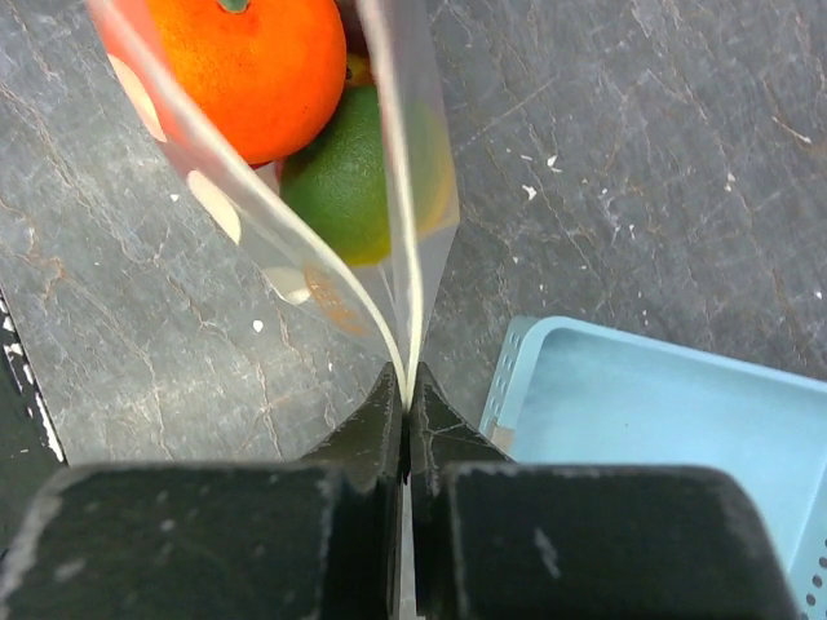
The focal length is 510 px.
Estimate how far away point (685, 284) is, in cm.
35.4
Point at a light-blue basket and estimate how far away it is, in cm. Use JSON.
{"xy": [584, 393], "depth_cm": 35.4}
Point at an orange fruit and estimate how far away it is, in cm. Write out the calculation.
Pixel: (260, 63)
Edge pixels: (178, 82), (343, 82)
Apparent size = 343 − 178 = 165 px
Real size ≈ 5.6 cm
Distance = focal length × real size / apparent size = 510 × 5.6 / 165 = 17.3 cm
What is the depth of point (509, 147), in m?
0.334
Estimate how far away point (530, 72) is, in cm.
33.0
